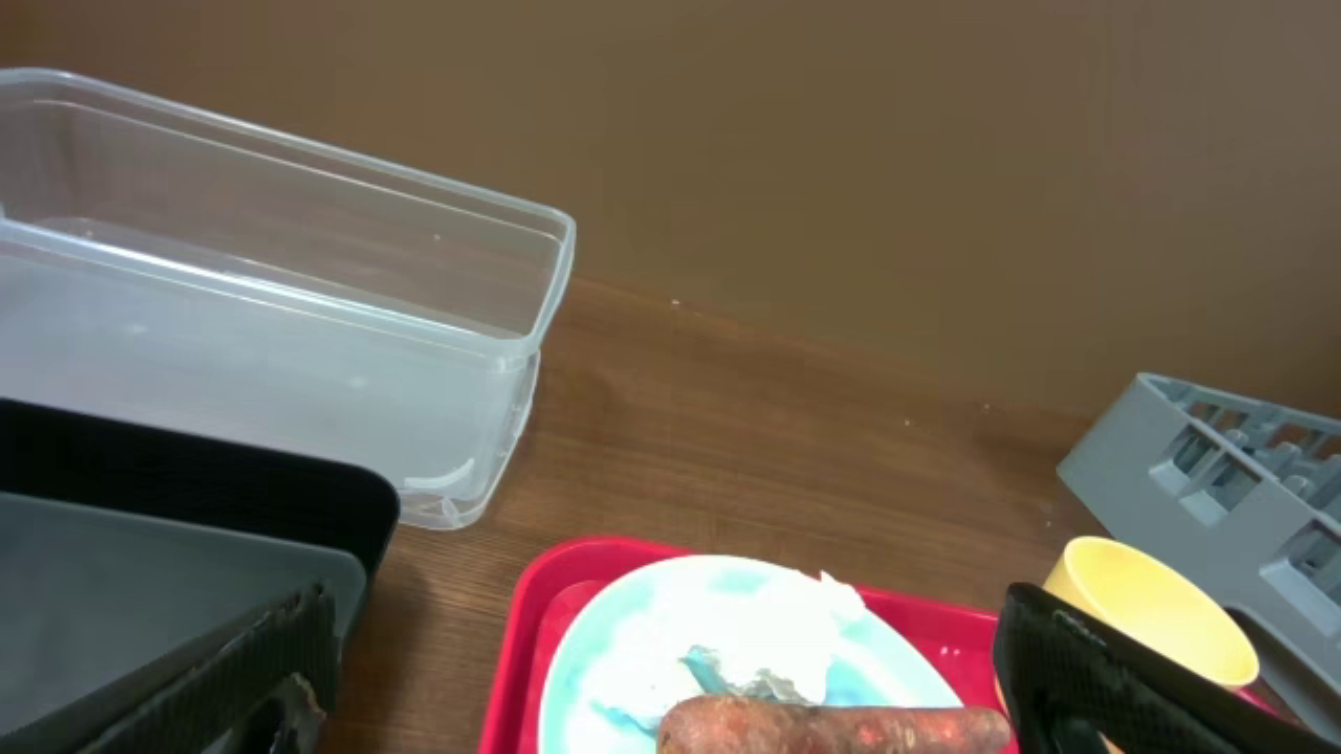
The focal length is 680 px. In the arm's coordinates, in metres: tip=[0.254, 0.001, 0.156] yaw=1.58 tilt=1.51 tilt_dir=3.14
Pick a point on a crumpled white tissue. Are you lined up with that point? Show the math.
Crumpled white tissue: at (765, 627)
Going straight down, the gripper lands: below the picture
Error right in the picture ≈ 0.095 m
Error up in the picture ≈ 0.153 m
Picture right, in the arm's axes = (cos(yaw), sin(yaw)) = (cos(1.58), sin(1.58)) = (-0.009, 1.000)
Picture up, in the arm's axes = (-sin(yaw), cos(yaw)) = (-1.000, -0.009)
Move = error right * picture right + error up * picture up = 0.095 * (-0.009, 1.000) + 0.153 * (-1.000, -0.009) = (-0.154, 0.094) m
Goal = tip + move = (0.254, 0.001) + (-0.154, 0.094) = (0.100, 0.095) m
Length of the move = sqrt((-0.154)^2 + 0.094^2) = 0.180 m
Lined up (within 0.02 m)? 0.180 >= 0.02, so no
